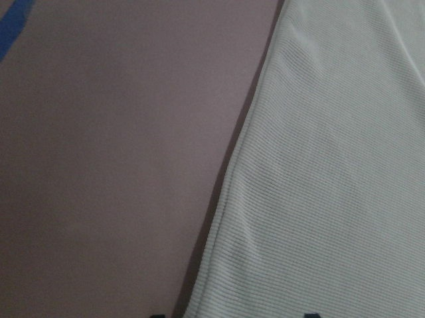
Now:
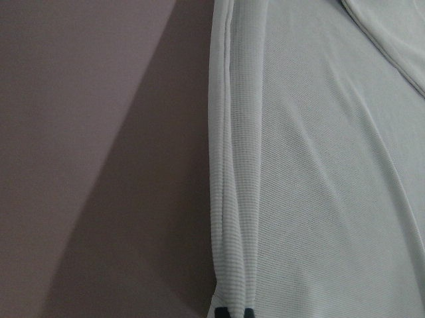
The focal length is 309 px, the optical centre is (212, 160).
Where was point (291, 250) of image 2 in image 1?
out of view
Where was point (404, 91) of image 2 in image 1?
out of view
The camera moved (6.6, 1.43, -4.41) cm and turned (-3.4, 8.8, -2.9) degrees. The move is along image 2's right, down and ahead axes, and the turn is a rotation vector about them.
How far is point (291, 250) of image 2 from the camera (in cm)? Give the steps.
Same point in image 1: out of view, so can't triangulate
Depth by eye ≈ 28.4 cm
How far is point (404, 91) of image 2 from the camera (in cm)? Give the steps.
Same point in image 1: out of view, so can't triangulate
Depth by eye ≈ 43.7 cm
